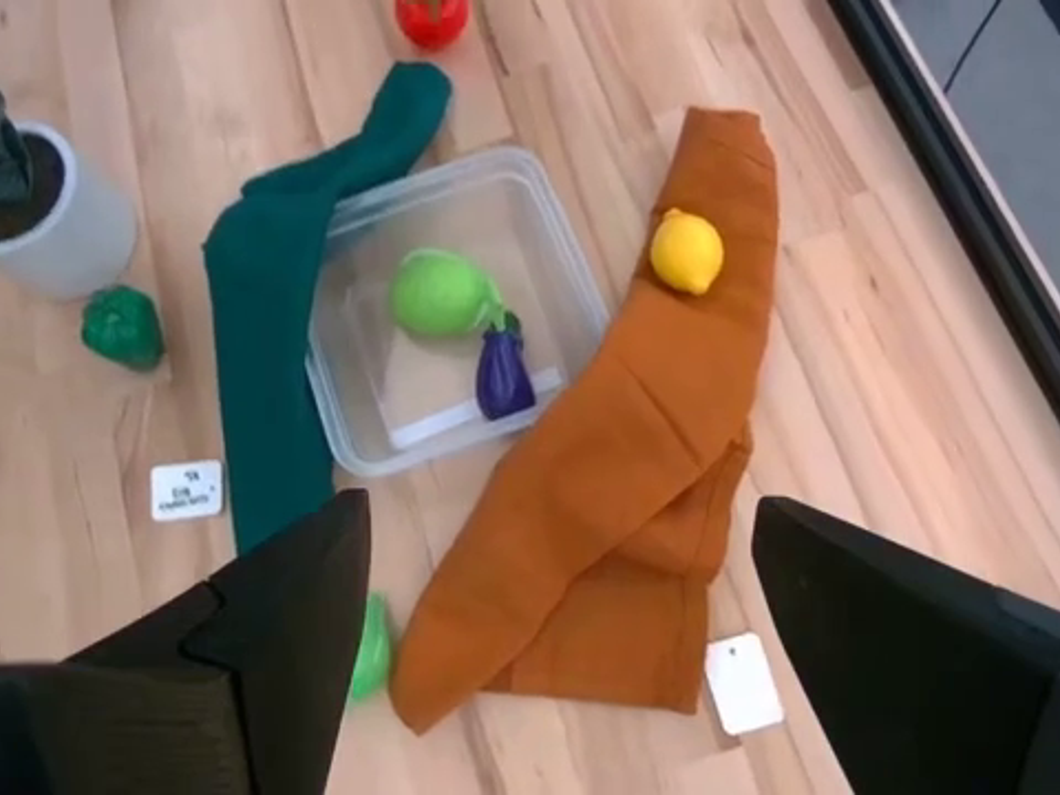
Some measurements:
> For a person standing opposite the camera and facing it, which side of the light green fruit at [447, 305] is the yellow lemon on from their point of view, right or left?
left
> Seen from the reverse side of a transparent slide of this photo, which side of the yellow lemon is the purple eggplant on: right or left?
right
